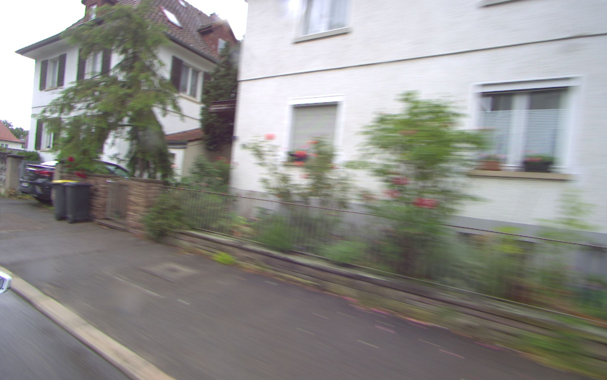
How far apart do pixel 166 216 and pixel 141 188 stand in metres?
0.96

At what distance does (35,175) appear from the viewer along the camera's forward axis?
914cm

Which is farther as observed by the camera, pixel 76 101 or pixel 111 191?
pixel 76 101

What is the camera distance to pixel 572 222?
5.19m

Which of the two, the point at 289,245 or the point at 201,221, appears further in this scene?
the point at 201,221

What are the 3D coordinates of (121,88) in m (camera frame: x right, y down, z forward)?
(-5.04, -2.89, 8.57)

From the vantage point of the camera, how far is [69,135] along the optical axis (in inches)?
291

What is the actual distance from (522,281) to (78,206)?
8786 mm

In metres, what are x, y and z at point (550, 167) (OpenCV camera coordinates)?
(4.26, -0.51, 5.40)

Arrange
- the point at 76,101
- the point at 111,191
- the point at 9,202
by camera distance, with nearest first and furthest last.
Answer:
1. the point at 111,191
2. the point at 76,101
3. the point at 9,202

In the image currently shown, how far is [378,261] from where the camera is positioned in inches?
220

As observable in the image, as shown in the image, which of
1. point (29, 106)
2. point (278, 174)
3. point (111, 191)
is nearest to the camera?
point (278, 174)

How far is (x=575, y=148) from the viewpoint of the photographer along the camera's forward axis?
17.4ft

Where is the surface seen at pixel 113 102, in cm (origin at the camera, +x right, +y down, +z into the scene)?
(-442, -214, 720)

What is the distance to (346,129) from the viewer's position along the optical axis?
7489 mm

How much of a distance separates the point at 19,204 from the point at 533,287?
13.1 metres

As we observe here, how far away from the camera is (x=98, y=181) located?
7.60 meters

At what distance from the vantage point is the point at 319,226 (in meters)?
5.32

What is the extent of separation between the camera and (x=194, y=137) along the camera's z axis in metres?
13.4

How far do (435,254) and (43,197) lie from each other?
416 inches

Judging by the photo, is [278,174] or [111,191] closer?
[278,174]

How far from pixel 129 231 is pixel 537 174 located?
814 centimetres

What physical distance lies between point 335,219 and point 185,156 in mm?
9025
